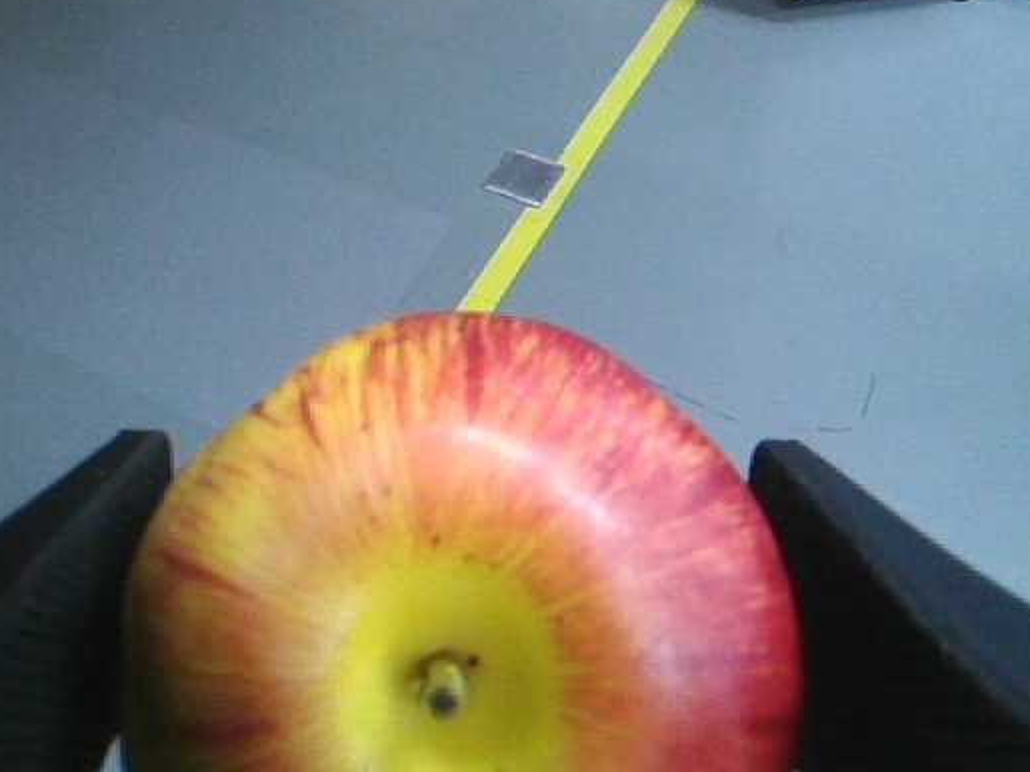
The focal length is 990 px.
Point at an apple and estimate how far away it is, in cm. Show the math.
Pixel: (461, 553)
Edges: (143, 542), (773, 542)
Span in the image = 773 - 143 = 630 px
Physical span ≈ 6.5 cm
Distance from the camera = focal length * physical span / span in the image = 990 * 6.5 / 630 = 10.2 cm
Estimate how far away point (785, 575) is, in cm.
10.4
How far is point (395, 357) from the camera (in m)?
0.108
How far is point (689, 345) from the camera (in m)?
1.521
